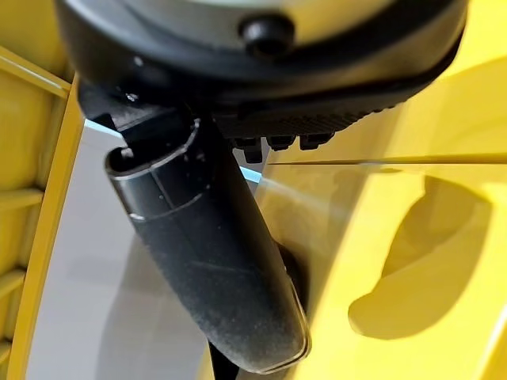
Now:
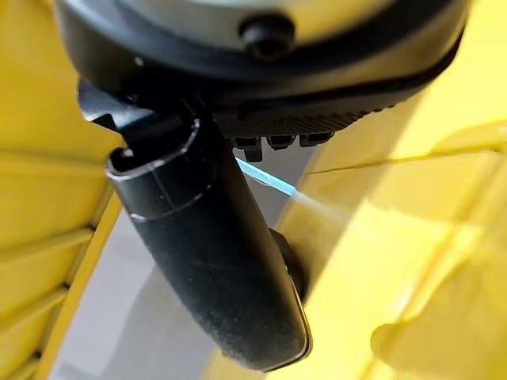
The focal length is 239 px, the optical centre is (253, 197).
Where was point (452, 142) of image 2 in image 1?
[474, 147]
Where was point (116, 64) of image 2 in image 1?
on the gripper
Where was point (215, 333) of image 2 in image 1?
on the gripper
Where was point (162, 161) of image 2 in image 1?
on the gripper
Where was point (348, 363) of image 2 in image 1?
out of view
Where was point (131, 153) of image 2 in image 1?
on the gripper
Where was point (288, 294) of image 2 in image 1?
on the gripper
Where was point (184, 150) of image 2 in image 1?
on the gripper
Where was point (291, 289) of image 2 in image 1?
on the gripper
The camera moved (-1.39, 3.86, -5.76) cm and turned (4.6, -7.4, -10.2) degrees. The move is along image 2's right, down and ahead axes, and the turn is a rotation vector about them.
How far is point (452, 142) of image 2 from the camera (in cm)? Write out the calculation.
In image 1: (474, 147)
Lens distortion: small
Without the rotation = (474, 147) rotated by (-4.6, 7.4, 10.2) degrees = (542, 209)
Parallax in x = 542 - 452 = 90 px
Pixels from centre = 542 - 253 = 289 px
Depth = (focal length * move right - pixels from centre * move ahead) / parallax = (239 * (-1.39) - 289 * (-5.76)) / 90 = (-332.21 - (-1664.64)) / 90 = 1332.43 / 90 = 14.8 cm
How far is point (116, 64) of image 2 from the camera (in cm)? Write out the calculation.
In image 1: it moves with the camera, so can't triangulate
Estimated depth: about 4.6 cm
